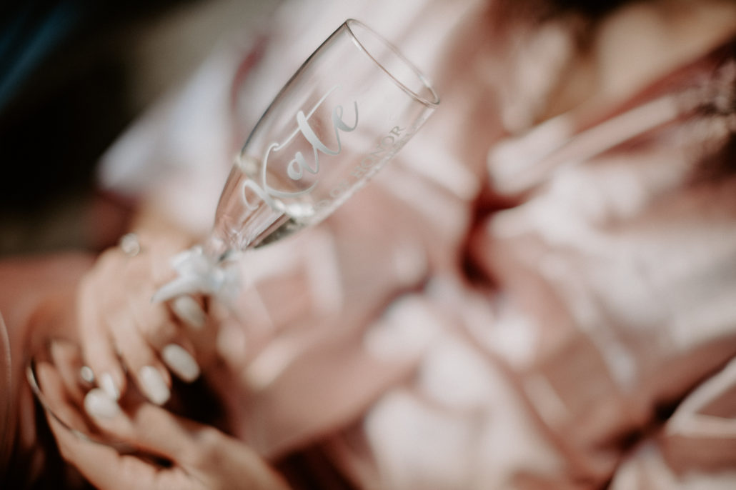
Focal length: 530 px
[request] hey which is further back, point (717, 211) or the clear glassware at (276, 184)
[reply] point (717, 211)
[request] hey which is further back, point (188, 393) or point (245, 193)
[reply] point (188, 393)
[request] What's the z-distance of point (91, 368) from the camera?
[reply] 236 millimetres
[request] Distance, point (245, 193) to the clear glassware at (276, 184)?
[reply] 16 millimetres
